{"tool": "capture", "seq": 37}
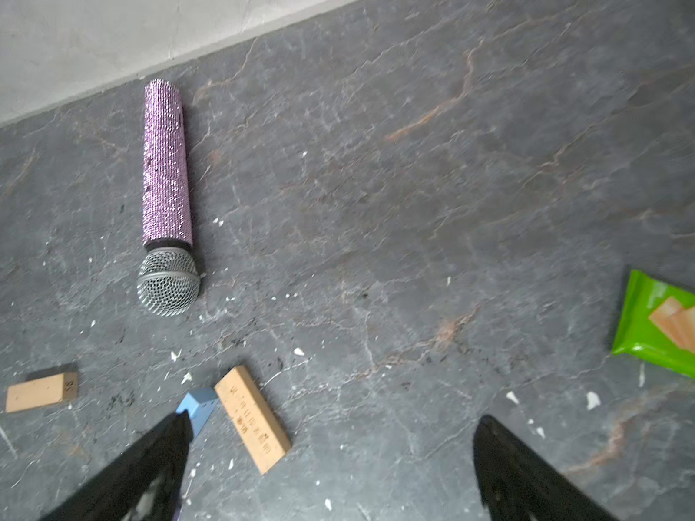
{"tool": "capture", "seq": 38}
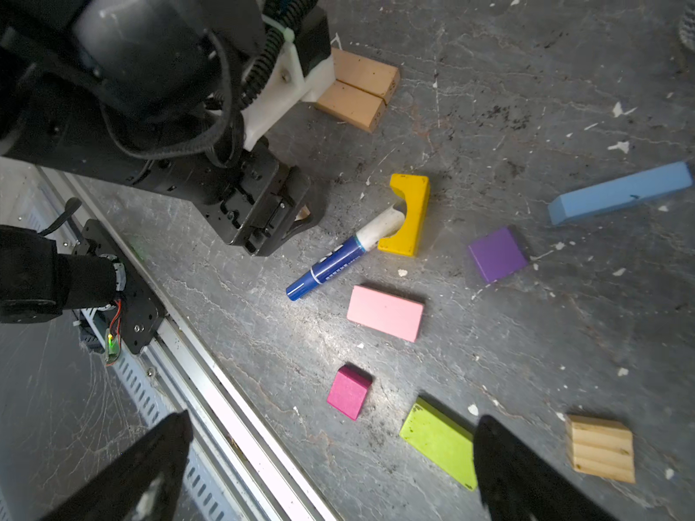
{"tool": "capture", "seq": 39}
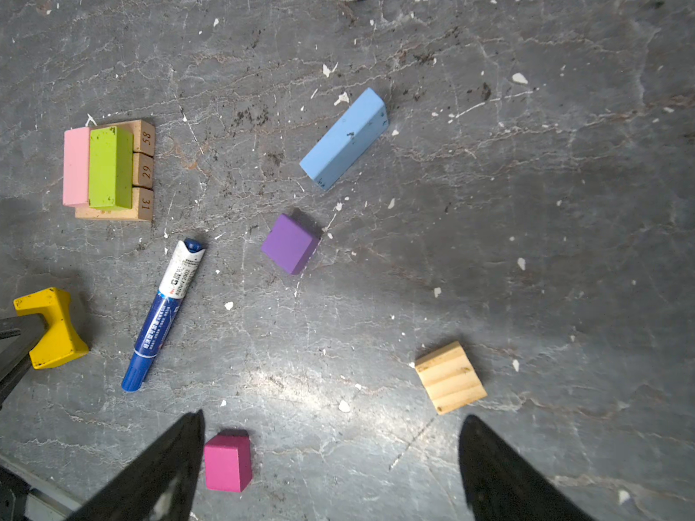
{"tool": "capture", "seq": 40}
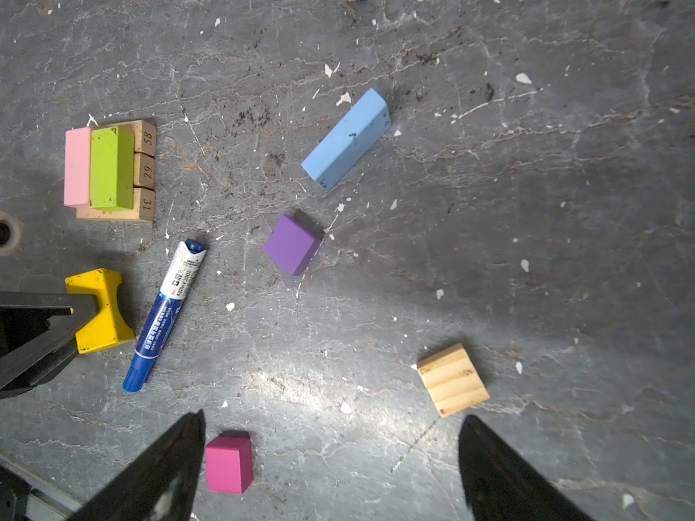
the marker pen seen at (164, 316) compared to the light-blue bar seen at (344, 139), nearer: the light-blue bar
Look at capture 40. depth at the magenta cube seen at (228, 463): 20.4 centimetres
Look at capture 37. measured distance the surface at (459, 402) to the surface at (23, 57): 62.3 centimetres
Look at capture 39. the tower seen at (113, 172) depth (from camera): 22.1 centimetres
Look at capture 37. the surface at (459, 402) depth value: 21.4 centimetres
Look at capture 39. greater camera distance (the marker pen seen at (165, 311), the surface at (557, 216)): the marker pen seen at (165, 311)
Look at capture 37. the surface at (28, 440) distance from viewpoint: 28.0 centimetres
